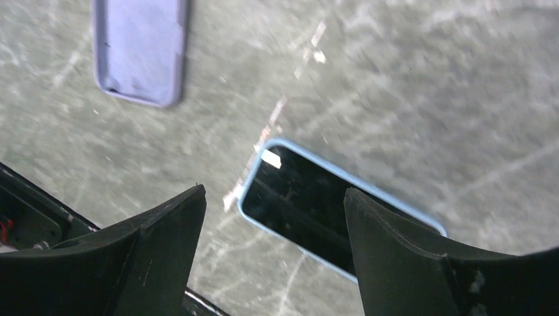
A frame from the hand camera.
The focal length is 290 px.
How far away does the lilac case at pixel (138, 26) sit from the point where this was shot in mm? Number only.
226
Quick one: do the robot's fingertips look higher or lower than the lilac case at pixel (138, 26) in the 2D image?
lower
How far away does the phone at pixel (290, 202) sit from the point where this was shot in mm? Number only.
225
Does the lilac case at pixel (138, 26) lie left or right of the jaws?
left
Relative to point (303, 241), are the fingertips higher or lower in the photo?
higher
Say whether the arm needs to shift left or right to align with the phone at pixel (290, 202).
right
